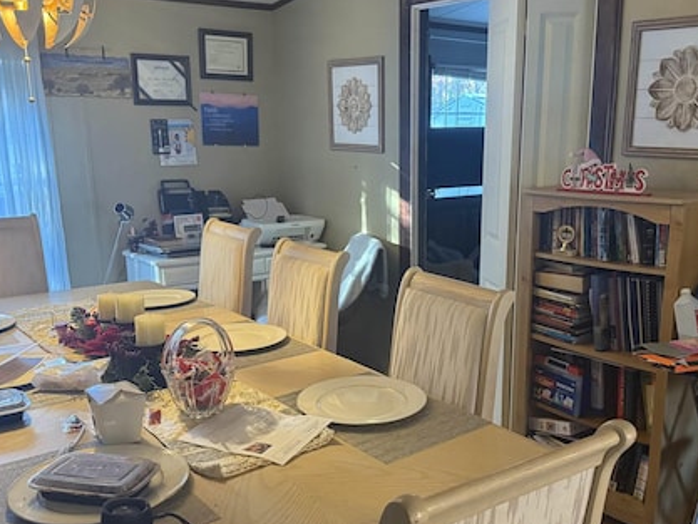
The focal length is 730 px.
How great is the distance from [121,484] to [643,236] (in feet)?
6.06

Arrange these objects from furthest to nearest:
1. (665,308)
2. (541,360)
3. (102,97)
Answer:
(102,97) → (541,360) → (665,308)

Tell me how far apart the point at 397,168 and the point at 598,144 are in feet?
4.01

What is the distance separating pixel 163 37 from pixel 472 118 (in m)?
1.98

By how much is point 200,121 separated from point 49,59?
823 mm

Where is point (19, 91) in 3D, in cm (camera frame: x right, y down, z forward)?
(-159, -82, 370)

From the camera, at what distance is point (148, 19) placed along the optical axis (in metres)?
4.05

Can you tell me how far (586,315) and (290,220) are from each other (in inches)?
84.7

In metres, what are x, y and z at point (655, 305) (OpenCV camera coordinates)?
(1.03, 0.15, 2.37)

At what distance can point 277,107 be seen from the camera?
15.0 ft

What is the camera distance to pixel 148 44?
4.07 m

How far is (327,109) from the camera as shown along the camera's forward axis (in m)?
4.17

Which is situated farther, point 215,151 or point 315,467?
point 215,151

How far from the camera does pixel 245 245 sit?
2.84 m

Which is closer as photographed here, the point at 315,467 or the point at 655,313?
the point at 315,467

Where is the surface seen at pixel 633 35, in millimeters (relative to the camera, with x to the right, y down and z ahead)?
(1024, -811, 2594)

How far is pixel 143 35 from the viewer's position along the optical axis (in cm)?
405

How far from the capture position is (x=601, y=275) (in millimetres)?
2521

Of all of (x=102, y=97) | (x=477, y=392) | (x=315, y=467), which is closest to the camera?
(x=315, y=467)

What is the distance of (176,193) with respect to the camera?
418cm

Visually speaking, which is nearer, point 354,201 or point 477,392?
point 477,392

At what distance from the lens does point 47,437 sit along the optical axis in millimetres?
1548

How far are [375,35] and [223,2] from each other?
1.02 metres
